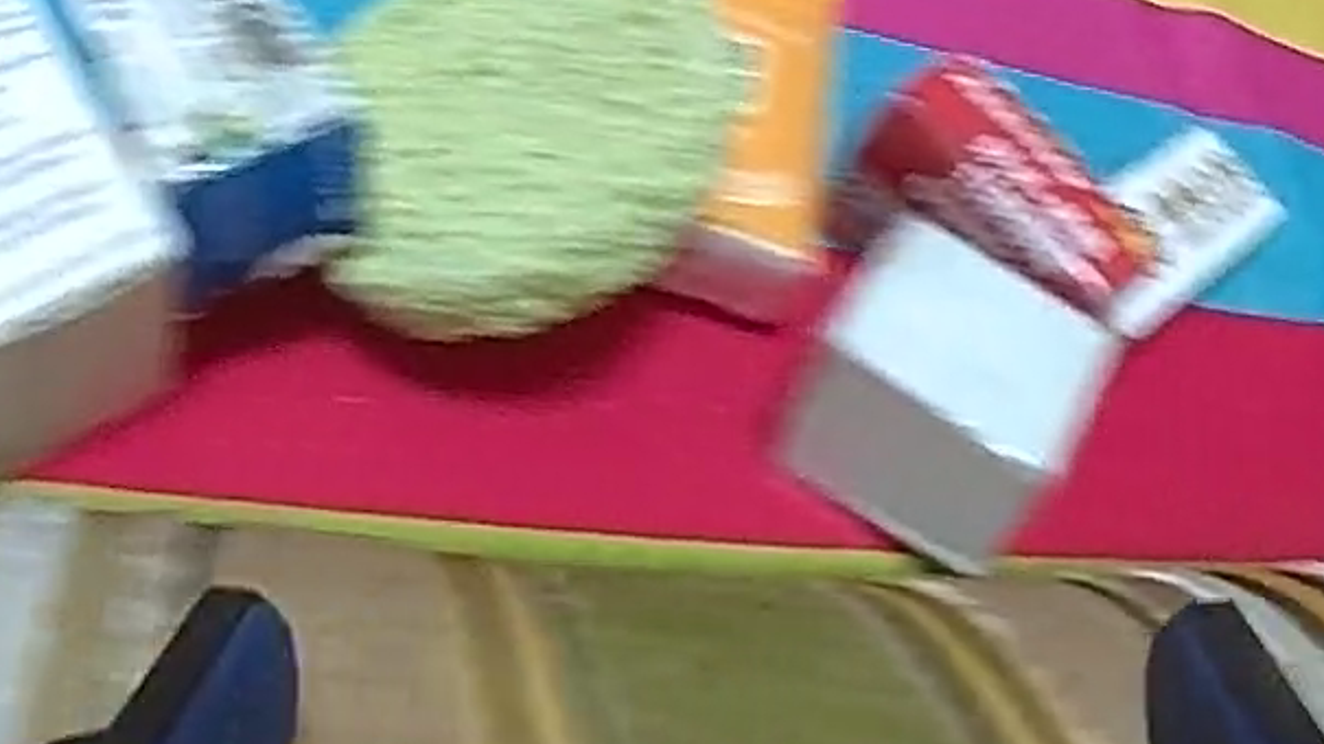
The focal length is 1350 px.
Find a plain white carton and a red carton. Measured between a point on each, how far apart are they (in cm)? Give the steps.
Plain white carton: at (953, 377), depth ~ 21.2 cm
Red carton: at (953, 152), depth ~ 23.9 cm
Difference in the image plane ~ 3.8 cm
Depth difference = 23.9 - 21.2 = 2.7 cm
Distance = sqrt(difference in the image plane**2 + depth difference**2) = sqrt(3.8**2 + 2.7**2) = 4.7 cm
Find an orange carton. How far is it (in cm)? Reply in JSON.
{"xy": [747, 259], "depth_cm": 23.2}
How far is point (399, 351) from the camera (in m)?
0.218
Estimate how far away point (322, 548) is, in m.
0.171
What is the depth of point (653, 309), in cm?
24.3
